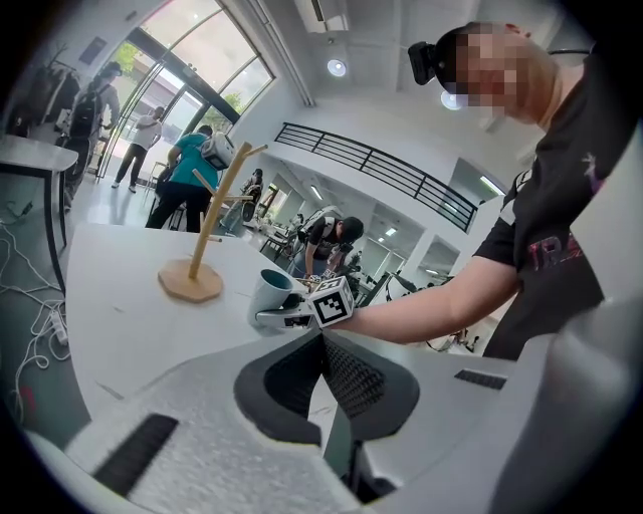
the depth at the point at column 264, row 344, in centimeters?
Roughly 7.8 centimeters from the viewpoint.
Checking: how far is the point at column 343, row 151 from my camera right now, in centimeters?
It's 338.1 centimeters away.
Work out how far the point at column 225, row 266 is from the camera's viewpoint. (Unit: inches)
Approximately 17.7 inches.
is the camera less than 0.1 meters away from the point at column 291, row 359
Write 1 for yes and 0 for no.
1
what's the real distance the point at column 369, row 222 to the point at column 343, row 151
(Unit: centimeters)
Roughly 225.5 centimeters.
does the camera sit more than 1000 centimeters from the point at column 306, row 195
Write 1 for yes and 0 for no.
0
